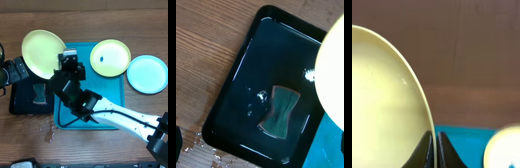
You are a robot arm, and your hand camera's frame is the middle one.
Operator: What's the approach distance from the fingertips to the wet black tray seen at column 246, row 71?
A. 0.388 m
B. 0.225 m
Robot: B
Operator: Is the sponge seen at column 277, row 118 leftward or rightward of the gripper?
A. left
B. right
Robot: B
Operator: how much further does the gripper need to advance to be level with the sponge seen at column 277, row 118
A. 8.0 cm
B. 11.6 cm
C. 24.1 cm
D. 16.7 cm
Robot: D
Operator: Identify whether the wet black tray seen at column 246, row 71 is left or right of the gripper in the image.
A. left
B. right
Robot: A
